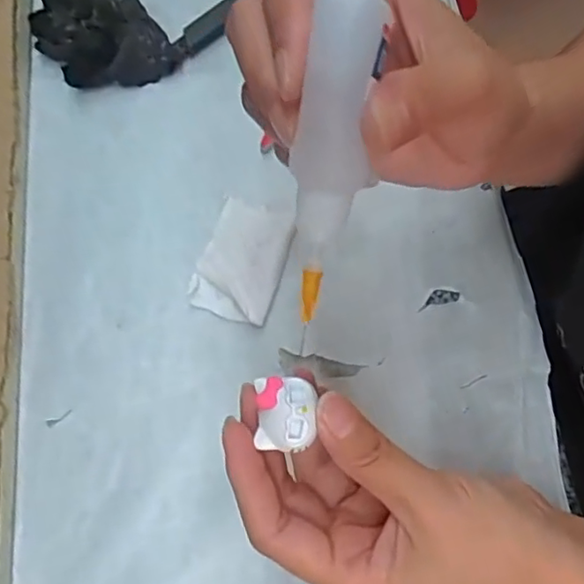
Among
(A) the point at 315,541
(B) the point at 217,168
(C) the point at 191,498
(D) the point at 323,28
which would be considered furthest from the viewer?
(B) the point at 217,168

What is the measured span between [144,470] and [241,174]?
0.163 metres

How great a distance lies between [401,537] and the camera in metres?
0.188

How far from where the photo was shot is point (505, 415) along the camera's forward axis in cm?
26.9

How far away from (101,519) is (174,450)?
44 mm

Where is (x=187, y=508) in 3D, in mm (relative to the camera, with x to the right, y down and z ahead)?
(-47, 100, 270)

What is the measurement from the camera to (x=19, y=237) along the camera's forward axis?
33.0 cm

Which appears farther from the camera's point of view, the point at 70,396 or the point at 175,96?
the point at 175,96

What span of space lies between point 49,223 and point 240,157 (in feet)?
0.355

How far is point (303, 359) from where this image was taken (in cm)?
29.1

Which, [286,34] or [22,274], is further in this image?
[22,274]

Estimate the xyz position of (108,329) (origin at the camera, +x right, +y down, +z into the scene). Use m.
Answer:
(-0.092, 0.021, 0.314)

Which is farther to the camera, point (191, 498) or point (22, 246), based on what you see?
point (22, 246)

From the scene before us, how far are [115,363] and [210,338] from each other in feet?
0.161

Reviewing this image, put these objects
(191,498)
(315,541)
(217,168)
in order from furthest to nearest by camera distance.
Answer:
(217,168)
(191,498)
(315,541)

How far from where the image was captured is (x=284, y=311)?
0.985 ft

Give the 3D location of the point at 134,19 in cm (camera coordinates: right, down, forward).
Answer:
(-8.8, -15.4, 37.3)

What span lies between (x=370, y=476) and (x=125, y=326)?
170mm

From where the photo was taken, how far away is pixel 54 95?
1.223 feet

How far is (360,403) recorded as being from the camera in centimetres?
27.7

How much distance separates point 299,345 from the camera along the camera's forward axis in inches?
11.57

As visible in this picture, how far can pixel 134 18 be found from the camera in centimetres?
37.3

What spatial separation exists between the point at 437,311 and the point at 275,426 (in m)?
0.131
